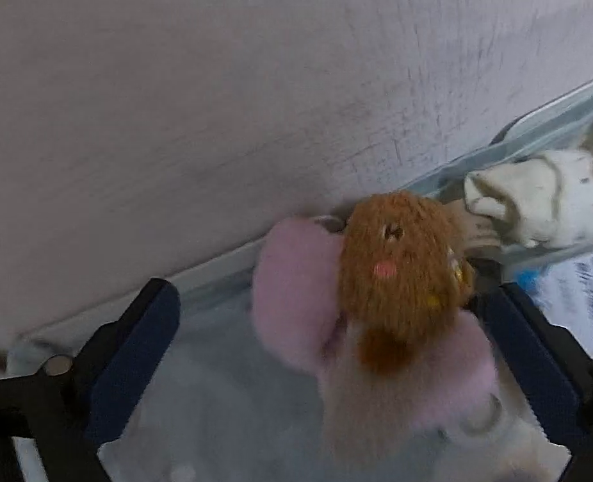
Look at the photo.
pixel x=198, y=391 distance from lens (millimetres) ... 244
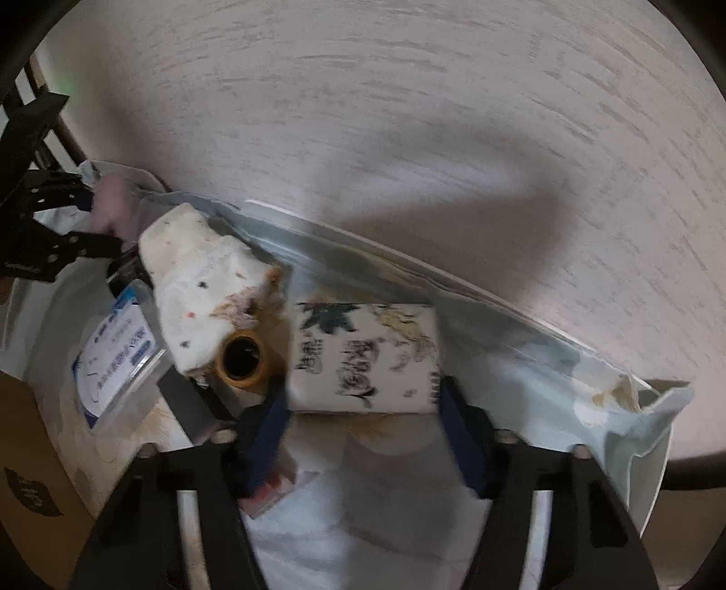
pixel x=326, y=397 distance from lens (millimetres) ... 101
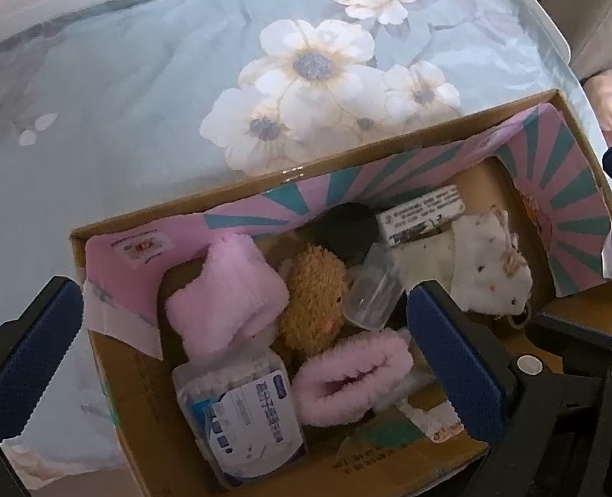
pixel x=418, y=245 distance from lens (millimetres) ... 282
